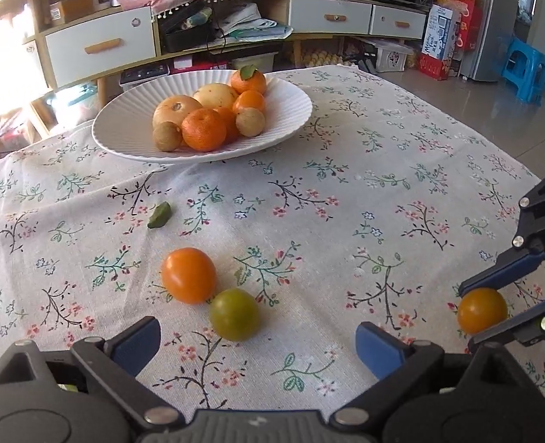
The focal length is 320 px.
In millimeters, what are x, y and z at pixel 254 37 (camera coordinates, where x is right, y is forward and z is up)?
(-60, 1066, 692)

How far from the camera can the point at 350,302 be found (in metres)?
0.189

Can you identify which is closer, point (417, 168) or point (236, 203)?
point (236, 203)

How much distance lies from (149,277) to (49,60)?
100.5 cm

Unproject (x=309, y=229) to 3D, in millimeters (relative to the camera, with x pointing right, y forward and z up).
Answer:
(27, 231, -6)

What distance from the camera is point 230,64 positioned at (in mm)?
1177

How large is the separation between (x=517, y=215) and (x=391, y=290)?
0.642ft

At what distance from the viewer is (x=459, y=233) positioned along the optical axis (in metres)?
0.236

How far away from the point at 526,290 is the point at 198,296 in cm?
24.7

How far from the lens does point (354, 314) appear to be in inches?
7.18

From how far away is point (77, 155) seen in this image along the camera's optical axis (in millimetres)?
309

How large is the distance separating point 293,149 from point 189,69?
97.3 centimetres

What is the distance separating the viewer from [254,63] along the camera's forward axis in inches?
48.54

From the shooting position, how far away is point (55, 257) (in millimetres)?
208

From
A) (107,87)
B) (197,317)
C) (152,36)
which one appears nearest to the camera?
(197,317)

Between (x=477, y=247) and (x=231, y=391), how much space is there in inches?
8.45

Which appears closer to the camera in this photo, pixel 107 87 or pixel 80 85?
pixel 80 85

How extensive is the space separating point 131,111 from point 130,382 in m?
0.306

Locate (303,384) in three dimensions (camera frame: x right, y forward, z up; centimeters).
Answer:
(1.7, 15.5, -8.6)

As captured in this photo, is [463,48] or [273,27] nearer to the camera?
[273,27]

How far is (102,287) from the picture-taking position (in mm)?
193

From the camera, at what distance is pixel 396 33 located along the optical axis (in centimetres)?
142.3

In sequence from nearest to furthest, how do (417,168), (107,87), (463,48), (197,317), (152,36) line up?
(197,317), (417,168), (152,36), (107,87), (463,48)
